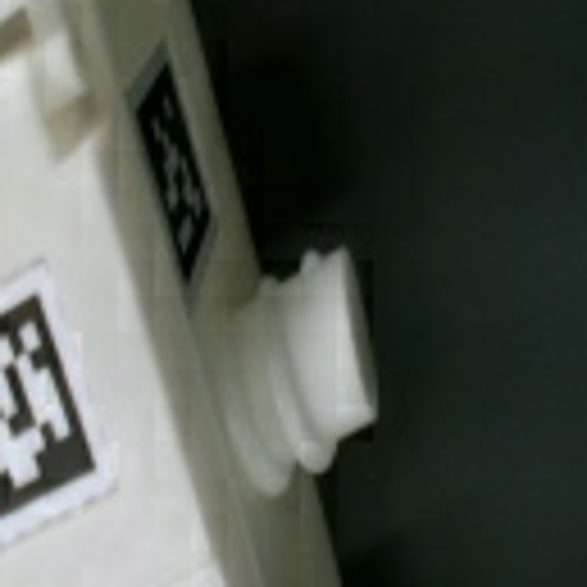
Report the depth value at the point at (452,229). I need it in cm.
16.3 centimetres.
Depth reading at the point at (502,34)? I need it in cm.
15.2 centimetres.
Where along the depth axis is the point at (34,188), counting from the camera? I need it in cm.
11.0 centimetres.
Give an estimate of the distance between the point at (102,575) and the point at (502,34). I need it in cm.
10.0 centimetres.
